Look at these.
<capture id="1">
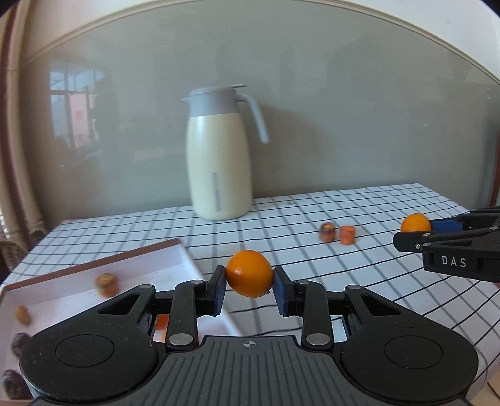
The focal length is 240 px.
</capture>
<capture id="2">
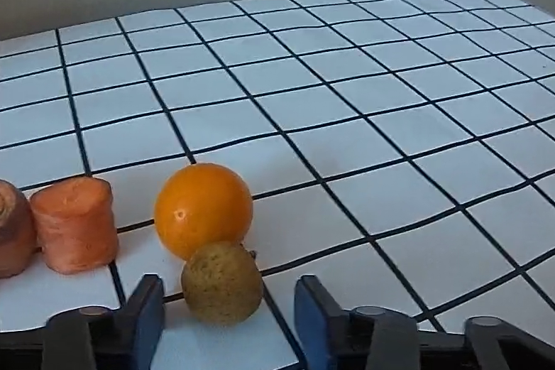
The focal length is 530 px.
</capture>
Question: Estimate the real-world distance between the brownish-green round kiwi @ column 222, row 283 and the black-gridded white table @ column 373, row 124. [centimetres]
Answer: 14.9

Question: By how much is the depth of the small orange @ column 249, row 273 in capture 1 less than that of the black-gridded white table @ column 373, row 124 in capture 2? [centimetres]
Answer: 13.2

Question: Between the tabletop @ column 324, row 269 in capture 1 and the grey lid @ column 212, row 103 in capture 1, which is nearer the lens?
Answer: tabletop

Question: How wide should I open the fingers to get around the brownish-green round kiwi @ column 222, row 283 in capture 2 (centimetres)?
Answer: 2.4

